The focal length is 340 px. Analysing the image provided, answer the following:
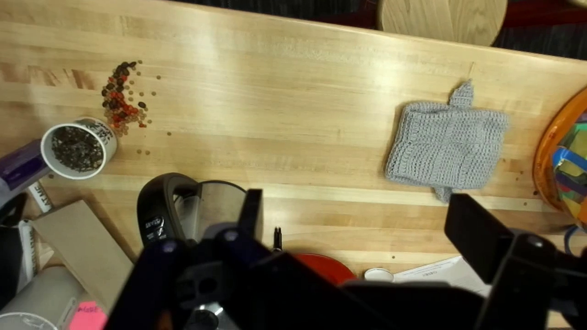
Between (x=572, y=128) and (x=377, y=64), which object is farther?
(x=572, y=128)

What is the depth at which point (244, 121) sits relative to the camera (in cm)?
53.3

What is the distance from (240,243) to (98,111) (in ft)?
1.583

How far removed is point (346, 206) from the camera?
2.029ft

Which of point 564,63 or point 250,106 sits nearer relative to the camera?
point 250,106

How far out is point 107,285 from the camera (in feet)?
1.892

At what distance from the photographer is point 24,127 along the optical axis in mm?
494

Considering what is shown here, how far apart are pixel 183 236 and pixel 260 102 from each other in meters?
0.243

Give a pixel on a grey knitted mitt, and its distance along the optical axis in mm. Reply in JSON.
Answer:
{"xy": [451, 144], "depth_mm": 576}

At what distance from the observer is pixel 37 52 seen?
457 mm

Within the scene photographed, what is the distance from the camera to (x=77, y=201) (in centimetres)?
52.7

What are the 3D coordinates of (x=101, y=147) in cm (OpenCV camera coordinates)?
(-28.1, -2.6, 49.2)

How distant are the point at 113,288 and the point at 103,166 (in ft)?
0.770

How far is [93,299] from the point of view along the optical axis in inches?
22.88

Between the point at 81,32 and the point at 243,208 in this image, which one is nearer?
the point at 243,208

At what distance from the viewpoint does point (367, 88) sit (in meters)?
0.541

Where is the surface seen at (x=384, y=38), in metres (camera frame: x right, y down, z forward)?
(0.139, -0.194, 0.515)

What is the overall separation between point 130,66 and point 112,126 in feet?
0.319
